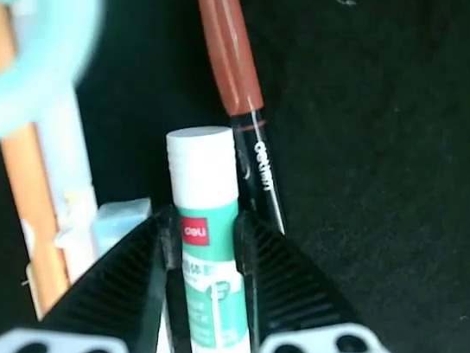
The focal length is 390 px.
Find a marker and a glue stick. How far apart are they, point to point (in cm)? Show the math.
Marker: at (228, 44), depth ≈ 11.5 cm
Glue stick: at (201, 152), depth ≈ 12.2 cm
Offset across the image ≈ 3.3 cm
Depth offset = 12.2 − 11.5 = 0.7 cm
Straight-line distance = √(offset across the image² + depth offset²) = √(3.3² + 0.7²) = 3.4 cm
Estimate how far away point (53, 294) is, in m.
0.138
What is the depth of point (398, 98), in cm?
13.0
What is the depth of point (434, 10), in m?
0.123
